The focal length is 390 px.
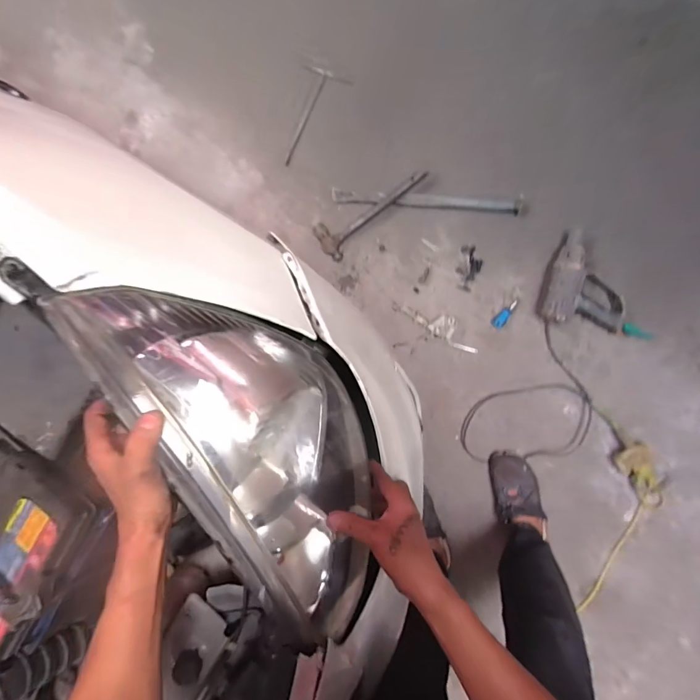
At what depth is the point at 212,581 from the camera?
0.543 m

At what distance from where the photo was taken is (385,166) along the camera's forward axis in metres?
1.147

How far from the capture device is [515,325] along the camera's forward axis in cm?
105.4

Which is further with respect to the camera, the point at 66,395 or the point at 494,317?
the point at 494,317

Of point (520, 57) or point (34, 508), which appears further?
point (520, 57)

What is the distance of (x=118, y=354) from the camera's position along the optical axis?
36.4cm

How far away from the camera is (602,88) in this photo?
101.0 cm

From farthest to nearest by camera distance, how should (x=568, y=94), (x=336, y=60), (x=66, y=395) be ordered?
(x=336, y=60) > (x=568, y=94) > (x=66, y=395)

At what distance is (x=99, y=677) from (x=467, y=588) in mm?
949

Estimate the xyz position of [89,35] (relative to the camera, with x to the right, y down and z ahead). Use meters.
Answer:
(-0.943, -1.140, 1.402)

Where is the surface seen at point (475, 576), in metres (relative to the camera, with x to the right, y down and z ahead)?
(0.330, 0.599, 1.022)

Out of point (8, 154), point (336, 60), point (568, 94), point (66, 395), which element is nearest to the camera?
point (66, 395)

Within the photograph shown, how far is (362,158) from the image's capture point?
3.838 feet

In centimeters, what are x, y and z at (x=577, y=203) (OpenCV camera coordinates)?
(60.2, -38.8, 102.5)

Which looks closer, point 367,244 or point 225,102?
point 367,244

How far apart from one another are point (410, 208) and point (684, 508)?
3.472 ft

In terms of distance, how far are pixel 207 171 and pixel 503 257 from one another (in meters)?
0.998

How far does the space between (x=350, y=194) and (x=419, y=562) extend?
1.025 metres

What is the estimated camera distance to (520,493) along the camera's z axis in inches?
40.42

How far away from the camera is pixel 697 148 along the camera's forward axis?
2.716ft

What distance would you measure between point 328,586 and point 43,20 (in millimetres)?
2104

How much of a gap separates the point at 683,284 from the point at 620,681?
1039 millimetres

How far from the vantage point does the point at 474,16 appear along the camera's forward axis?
3.797 feet
